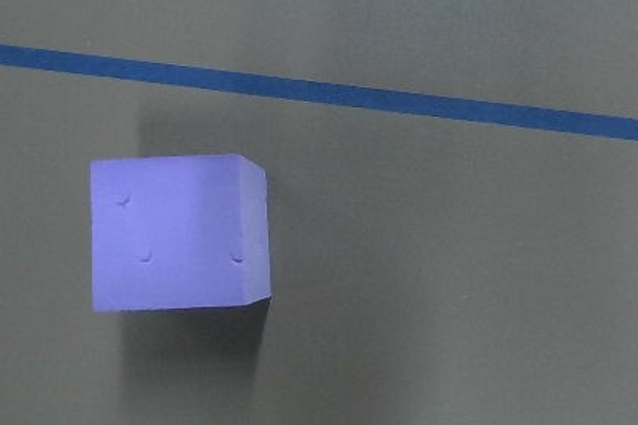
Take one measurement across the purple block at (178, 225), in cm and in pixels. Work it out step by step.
Physical size ≈ 5.9 cm
Edge pixels: (176, 156), (182, 307)
Size in pixels = √((182 - 176)² + (307 - 156)²) = 151 px
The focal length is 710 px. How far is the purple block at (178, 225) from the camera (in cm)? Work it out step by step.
Distance from the camera = focal length · physical size / size in pixels = 710 · 5.9 / 151 = 27.7 cm
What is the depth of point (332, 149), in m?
0.339
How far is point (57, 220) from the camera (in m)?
0.344
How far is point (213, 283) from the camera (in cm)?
27.7
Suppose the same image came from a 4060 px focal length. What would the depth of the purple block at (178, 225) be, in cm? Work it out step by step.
Distance from the camera = focal length · physical size / size in pixels = 4060 · 5.9 / 151 = 158.6 cm
